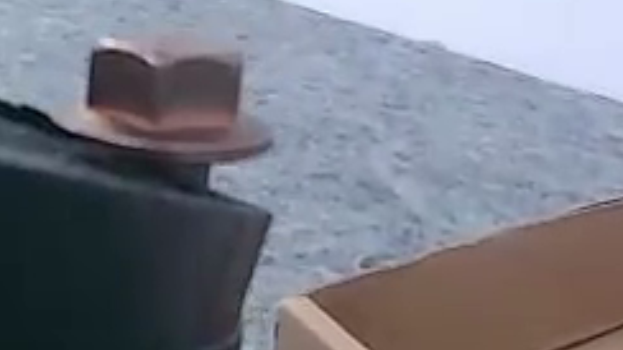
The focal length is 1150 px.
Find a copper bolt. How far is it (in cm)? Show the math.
Pixel: (164, 95)
Endpoints: (91, 77), (250, 115)
Apparent span = sqrt((250 - 91)^2 + (115 - 77)^2) = 163 px
Real span: about 1.6 cm
Distance from the camera = focal length * real span / apparent span = 1150 * 1.6 / 163 = 11.3 cm
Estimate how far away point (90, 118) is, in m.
0.109
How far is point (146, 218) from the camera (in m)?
0.096
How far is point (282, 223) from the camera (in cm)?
32.2
